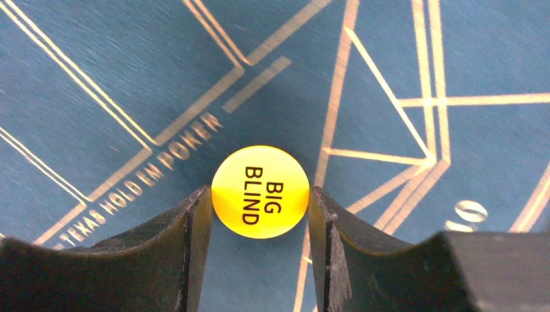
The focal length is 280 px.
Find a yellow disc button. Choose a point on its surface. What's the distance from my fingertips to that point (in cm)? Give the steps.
Where the fingertips would meet: at (260, 192), depth ≈ 14.9 cm
Yellow disc button: at (260, 183), depth ≈ 13.9 cm
Ahead = object depth - fingertip depth = 13.9 - 14.9 = -1.0 cm
Right of the fingertips ≈ 0.0 cm
Down from the fingertips ≈ -0.5 cm
Distance = √(ahead² + right² + down²) = √((-1.0)² + 0.0² + (-0.5)²) = 1.1 cm
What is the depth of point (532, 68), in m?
0.139
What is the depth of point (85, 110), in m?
0.143
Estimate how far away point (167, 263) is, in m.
0.078
